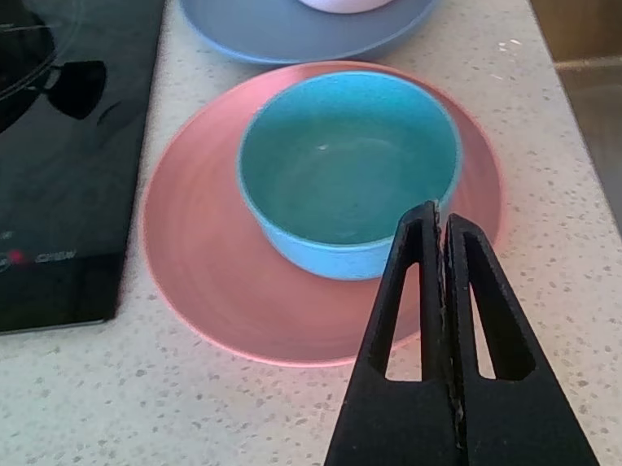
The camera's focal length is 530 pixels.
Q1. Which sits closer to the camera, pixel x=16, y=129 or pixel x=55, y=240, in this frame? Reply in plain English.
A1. Of pixel x=16, y=129 and pixel x=55, y=240, nearest the camera position is pixel x=55, y=240.

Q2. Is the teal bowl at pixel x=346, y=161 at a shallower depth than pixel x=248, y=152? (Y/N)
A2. N

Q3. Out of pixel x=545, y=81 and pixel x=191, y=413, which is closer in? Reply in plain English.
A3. Of pixel x=545, y=81 and pixel x=191, y=413, the one in front from the camera's view is pixel x=191, y=413.

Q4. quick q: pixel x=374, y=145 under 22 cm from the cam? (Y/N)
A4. N

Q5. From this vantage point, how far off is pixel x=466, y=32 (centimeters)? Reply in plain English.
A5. The depth at pixel x=466, y=32 is 38.0 cm.

